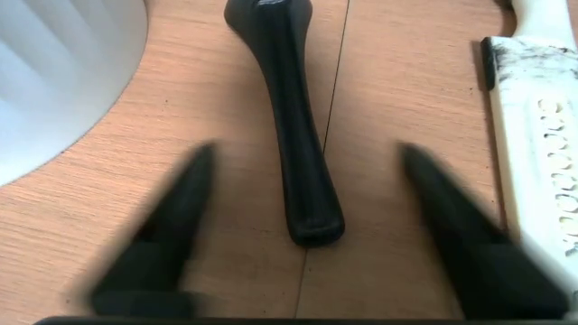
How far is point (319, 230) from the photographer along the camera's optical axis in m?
0.119

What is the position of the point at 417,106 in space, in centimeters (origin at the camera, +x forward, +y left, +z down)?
(14.8, -6.6, -2.8)

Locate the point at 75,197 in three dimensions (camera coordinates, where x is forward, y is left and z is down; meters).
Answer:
(0.137, 0.098, 0.016)

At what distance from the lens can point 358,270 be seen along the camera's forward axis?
12.4 centimetres

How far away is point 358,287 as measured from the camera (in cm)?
12.1

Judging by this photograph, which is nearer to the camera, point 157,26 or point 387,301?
point 387,301

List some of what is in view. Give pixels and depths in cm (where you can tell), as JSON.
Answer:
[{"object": "black handle", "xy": [301, 135], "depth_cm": 13.3}, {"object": "knife handle", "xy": [540, 143]}]

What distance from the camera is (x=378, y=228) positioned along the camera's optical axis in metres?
0.129

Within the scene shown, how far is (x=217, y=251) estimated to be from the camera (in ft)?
0.420

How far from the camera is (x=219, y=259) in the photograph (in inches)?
5.00

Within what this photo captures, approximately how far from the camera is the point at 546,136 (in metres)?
0.131

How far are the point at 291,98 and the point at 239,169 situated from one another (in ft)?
0.135

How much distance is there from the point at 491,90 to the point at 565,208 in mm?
61

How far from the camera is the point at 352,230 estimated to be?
12.9cm

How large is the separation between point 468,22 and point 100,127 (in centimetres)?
20.7

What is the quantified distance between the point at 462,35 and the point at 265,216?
0.478ft
